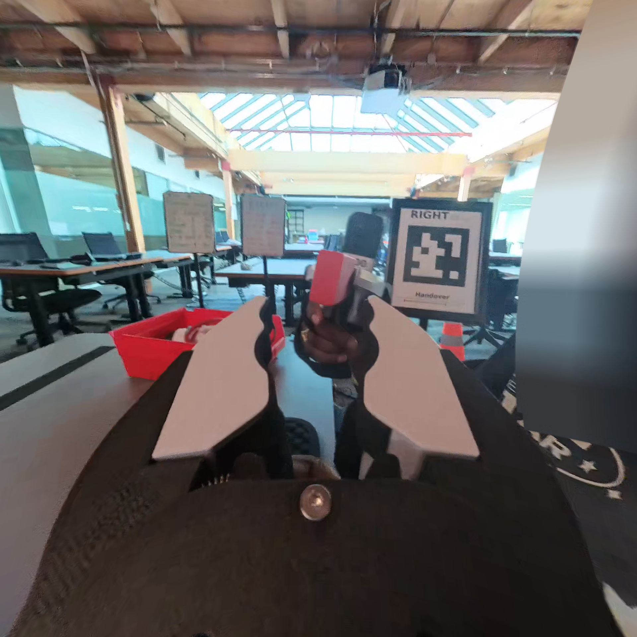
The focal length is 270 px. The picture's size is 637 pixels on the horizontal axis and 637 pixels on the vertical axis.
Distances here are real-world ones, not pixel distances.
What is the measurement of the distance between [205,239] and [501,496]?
1.681 meters

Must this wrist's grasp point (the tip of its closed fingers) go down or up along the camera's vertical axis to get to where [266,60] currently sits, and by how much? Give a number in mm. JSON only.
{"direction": "up", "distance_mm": 3284}

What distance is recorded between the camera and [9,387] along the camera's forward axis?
0.520 meters

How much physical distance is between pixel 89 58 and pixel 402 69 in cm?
397.9

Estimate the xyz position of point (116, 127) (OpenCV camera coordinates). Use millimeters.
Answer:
(-2830, -2681, 3753)

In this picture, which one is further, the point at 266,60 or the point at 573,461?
the point at 266,60

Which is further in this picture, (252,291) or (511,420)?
(252,291)

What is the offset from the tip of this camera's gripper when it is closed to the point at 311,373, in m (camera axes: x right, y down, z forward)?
(-0.014, 0.131, 0.446)

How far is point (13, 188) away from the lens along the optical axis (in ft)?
13.487

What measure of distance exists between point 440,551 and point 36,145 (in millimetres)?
6435

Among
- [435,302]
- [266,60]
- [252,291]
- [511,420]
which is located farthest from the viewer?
[252,291]

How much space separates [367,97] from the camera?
3.144m

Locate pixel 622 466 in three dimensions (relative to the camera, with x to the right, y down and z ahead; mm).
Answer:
(230, 112, 202)

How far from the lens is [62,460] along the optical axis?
0.355m

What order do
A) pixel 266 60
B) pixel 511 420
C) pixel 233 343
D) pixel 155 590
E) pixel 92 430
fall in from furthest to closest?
pixel 266 60
pixel 92 430
pixel 233 343
pixel 511 420
pixel 155 590

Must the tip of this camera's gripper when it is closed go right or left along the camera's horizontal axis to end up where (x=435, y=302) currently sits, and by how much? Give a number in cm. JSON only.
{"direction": "right", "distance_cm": 28.8}

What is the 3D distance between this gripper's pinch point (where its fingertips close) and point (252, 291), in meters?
4.764

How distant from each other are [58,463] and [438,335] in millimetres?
2942

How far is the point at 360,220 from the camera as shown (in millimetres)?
314

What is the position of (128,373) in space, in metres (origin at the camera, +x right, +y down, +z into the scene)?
(-0.398, 0.115, 0.560)

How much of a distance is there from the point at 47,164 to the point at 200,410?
6414 mm

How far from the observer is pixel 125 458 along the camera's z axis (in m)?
0.060

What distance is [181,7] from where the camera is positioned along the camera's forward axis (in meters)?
3.012

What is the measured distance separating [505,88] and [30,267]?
5.439 m

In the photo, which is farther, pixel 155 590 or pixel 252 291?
pixel 252 291

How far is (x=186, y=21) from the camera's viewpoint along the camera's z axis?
319.4 centimetres

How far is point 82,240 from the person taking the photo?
4767mm
